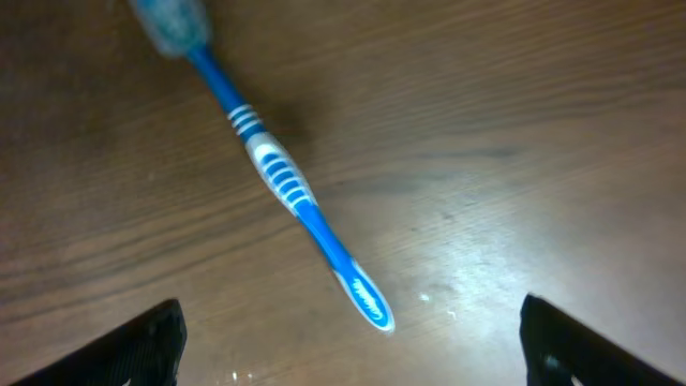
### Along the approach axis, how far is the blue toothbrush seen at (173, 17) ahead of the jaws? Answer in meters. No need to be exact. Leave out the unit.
0.06

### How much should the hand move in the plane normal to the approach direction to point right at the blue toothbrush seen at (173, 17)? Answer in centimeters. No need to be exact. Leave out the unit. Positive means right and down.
[-6, -8]

